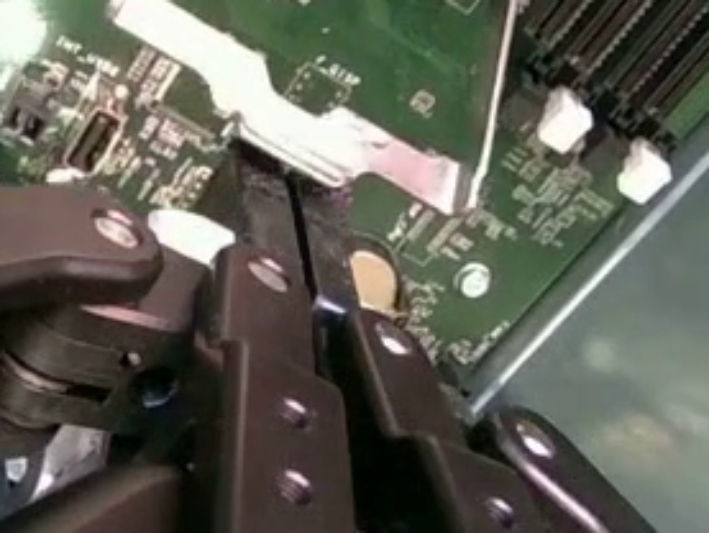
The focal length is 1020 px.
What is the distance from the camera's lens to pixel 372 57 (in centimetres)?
19.8

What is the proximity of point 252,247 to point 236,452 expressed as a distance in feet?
0.158

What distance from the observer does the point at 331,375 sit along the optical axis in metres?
0.124

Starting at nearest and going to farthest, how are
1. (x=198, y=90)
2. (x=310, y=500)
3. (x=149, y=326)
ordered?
(x=310, y=500) < (x=149, y=326) < (x=198, y=90)

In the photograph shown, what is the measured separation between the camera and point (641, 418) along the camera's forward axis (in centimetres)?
19.8

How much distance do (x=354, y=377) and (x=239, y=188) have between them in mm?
42

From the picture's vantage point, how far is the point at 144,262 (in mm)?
110

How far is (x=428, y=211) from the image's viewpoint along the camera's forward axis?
0.218 metres

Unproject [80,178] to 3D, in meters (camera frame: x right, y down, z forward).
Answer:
(-0.055, -0.018, 0.198)

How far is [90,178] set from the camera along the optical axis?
0.200m

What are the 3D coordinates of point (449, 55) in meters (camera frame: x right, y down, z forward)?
(0.017, -0.040, 0.201)

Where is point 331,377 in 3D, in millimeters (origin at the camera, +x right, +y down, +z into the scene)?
(-3, 13, 124)

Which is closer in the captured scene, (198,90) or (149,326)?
(149,326)

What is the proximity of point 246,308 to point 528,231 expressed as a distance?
124mm

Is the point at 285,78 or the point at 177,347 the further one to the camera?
the point at 285,78

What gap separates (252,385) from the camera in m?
0.094

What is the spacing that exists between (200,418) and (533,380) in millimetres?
145

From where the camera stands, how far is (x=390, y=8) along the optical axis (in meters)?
0.194

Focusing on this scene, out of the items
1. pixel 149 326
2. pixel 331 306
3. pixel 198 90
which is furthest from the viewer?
pixel 198 90

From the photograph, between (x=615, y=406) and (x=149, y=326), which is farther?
(x=615, y=406)

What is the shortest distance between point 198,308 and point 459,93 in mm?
105

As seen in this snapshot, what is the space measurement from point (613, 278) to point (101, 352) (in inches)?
5.51

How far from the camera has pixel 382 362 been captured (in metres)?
0.123
